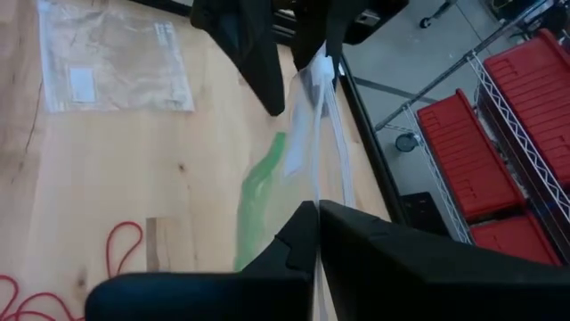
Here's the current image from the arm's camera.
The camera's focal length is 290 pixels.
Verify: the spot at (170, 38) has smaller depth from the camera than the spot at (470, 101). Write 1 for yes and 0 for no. 1
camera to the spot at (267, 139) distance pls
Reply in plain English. Looking through the camera, the spot at (267, 139) is about 16.5 inches away.
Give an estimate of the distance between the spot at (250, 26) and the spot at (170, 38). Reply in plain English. The actual distance between the spot at (250, 26) and the spot at (170, 38) is close to 13.0 inches.
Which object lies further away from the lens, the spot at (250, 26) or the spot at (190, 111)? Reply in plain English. Between the spot at (250, 26) and the spot at (190, 111), the object deeper in the scene is the spot at (190, 111).
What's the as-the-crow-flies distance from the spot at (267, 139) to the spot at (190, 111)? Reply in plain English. Taking depth into account, the spot at (267, 139) and the spot at (190, 111) are 4.4 inches apart.
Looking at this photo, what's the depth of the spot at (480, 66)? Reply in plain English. The spot at (480, 66) sits 44.8 inches from the camera.
